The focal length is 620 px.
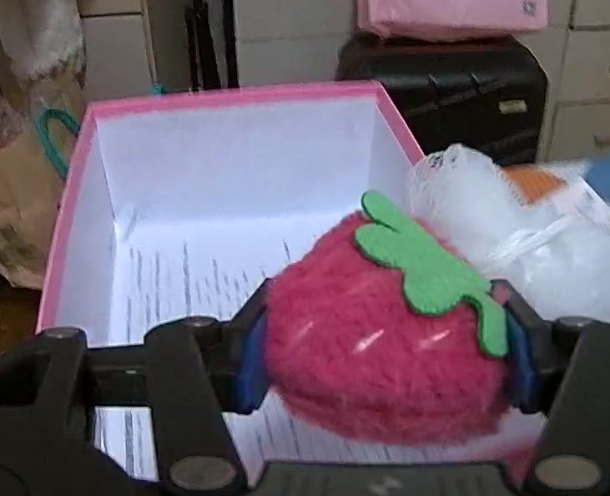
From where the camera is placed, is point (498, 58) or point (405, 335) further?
point (498, 58)

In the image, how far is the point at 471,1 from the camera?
938mm

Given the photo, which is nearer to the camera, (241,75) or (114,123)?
(114,123)

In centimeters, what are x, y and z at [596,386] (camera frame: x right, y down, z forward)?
(4.0, 2.1, 7.9)

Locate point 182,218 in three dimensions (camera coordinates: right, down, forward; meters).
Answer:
(-0.092, -0.021, 0.464)

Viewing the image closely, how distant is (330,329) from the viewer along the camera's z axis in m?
0.125

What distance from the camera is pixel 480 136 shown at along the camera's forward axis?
3.317ft

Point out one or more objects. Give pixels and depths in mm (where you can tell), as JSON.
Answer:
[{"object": "pink knitted strawberry", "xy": [384, 342], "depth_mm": 122}, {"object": "open pink box", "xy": [75, 184], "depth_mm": 343}, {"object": "white mesh pouf", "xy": [509, 234]}]

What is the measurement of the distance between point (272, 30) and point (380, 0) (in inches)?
9.43

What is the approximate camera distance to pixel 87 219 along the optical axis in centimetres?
36.4

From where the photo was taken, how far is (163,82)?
1.290 m

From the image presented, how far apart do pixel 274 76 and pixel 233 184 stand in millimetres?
760

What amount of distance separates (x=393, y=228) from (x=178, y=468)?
0.290 feet

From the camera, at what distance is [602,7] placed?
1117 millimetres

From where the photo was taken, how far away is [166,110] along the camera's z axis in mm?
405

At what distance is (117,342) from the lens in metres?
0.380

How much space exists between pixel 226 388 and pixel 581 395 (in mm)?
61

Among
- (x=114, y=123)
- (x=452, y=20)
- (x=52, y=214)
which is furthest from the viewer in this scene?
(x=52, y=214)
